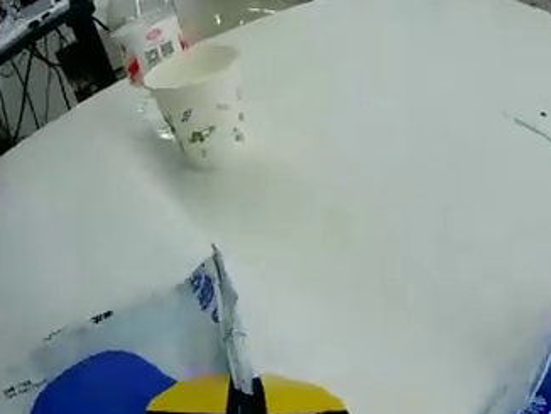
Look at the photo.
Width-wise, the paper cup comes in at 5.9 centimetres.
